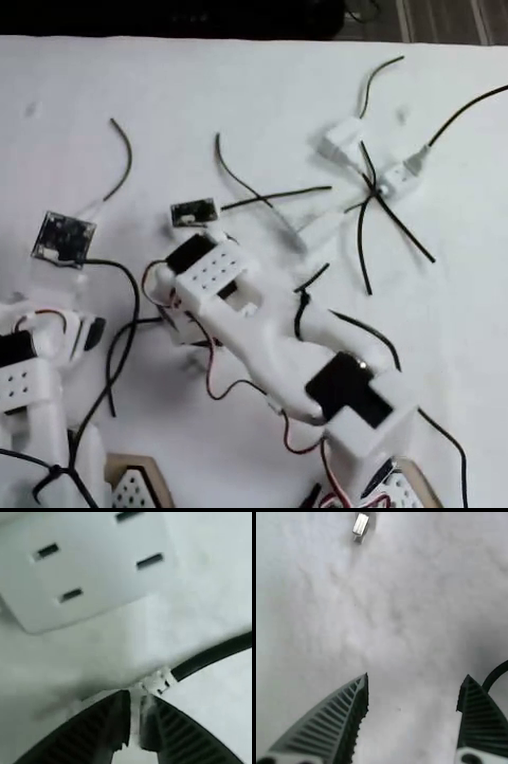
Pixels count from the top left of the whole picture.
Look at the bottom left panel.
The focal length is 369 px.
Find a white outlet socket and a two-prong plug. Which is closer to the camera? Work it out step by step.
White outlet socket: pixel (78, 550), depth: about 10.4 cm
Two-prong plug: pixel (157, 679), depth: about 13.8 cm
Depths: 10.4 < 13.8
Closer to the camera: white outlet socket
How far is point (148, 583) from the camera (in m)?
0.110
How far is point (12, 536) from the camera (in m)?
0.103
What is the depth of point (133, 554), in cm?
10.5
